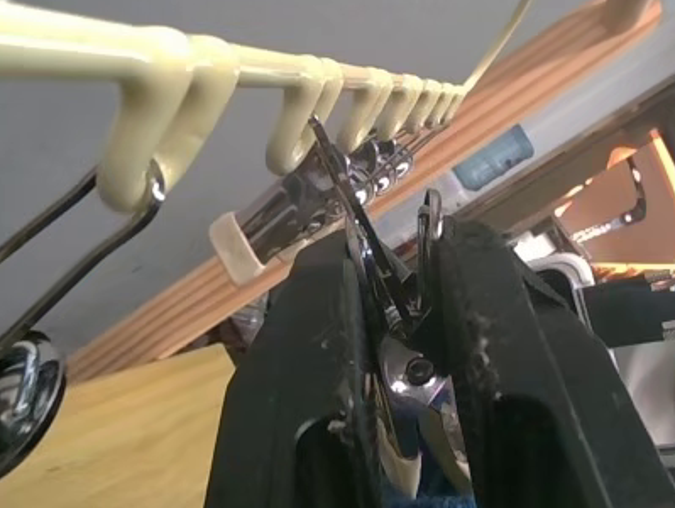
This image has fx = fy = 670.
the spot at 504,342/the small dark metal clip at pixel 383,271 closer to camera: spot at 504,342
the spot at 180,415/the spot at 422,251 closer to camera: spot at 422,251
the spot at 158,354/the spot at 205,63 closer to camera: spot at 205,63
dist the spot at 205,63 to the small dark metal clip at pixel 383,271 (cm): 3.9
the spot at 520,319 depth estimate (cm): 7.3
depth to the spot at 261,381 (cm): 7.2
